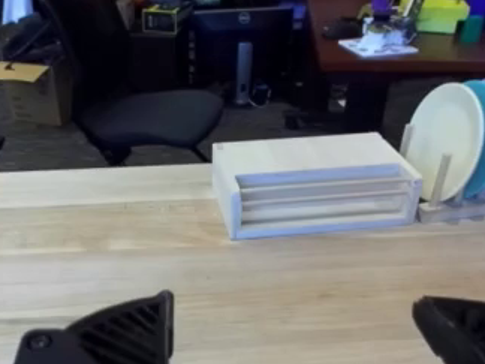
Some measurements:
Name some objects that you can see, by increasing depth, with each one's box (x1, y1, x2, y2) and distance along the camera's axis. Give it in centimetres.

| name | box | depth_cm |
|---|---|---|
| white wooden box | [213, 133, 421, 240] | 51.6 |
| colored plate | [406, 82, 485, 201] | 53.2 |
| cardboard box | [142, 3, 192, 34] | 241.3 |
| black computer monitor | [192, 6, 293, 103] | 267.1 |

